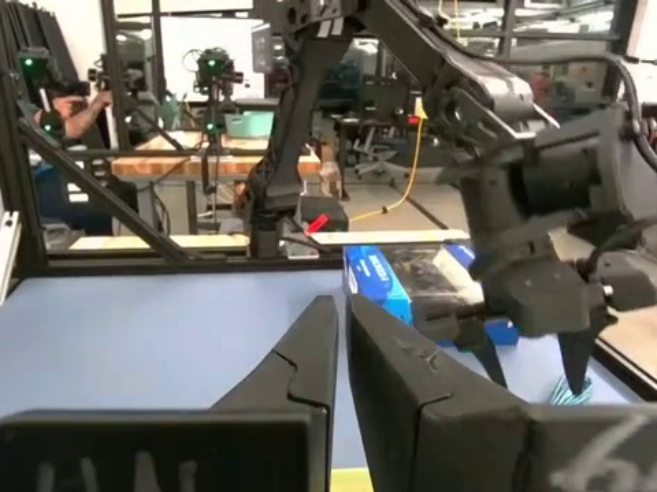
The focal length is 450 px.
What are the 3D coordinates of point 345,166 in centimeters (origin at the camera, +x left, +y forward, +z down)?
(-14.4, 397.0, -70.6)

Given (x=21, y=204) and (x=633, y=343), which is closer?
(x=21, y=204)

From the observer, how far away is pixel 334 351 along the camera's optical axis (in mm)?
77

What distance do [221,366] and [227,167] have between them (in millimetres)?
1161

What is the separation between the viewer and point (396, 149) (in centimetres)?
397.8

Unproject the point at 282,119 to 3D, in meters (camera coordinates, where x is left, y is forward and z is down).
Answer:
(0.061, 0.585, -0.166)

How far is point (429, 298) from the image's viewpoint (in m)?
0.500

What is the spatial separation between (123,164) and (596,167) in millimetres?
1573

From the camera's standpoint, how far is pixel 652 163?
0.983 feet

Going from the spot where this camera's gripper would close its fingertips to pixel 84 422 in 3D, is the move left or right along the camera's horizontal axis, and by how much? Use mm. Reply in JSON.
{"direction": "left", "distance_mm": 24}

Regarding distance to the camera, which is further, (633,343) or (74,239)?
(633,343)

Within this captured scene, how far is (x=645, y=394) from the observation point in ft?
1.431

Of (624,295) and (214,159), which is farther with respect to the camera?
(214,159)

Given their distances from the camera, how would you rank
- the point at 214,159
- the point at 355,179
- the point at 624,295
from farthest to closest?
the point at 355,179 > the point at 214,159 > the point at 624,295

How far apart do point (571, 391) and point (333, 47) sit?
0.430 m

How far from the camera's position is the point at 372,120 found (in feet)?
12.021

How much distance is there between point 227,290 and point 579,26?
17.235ft

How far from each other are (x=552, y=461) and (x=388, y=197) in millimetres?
3849

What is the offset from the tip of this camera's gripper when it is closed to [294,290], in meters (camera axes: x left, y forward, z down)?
(0.054, 0.531, 0.045)

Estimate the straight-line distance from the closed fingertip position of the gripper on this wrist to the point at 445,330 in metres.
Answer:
0.280

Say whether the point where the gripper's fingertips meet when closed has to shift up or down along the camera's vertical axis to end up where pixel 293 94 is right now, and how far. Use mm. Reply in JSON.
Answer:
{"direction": "up", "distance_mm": 207}

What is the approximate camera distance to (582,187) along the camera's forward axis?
0.298 metres

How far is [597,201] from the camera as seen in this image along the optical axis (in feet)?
0.962

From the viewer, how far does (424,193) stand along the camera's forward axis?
157.46 inches

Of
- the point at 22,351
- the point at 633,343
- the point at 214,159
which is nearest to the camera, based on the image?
the point at 22,351

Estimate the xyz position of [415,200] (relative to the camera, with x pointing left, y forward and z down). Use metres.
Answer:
(-0.723, 3.809, -0.386)

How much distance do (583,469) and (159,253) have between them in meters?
0.718
